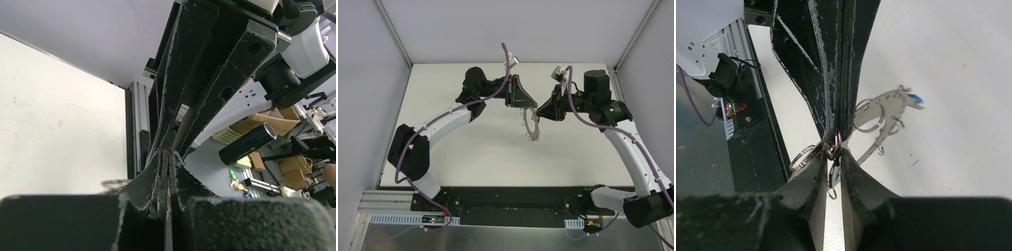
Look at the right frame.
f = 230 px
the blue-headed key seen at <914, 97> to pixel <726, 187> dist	0.47 meters
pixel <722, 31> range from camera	0.75 meters
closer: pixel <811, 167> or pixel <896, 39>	Pixel <811, 167>
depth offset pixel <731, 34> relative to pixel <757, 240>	0.69 meters
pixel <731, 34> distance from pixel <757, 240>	0.84 meters
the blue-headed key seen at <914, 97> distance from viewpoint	0.46 meters
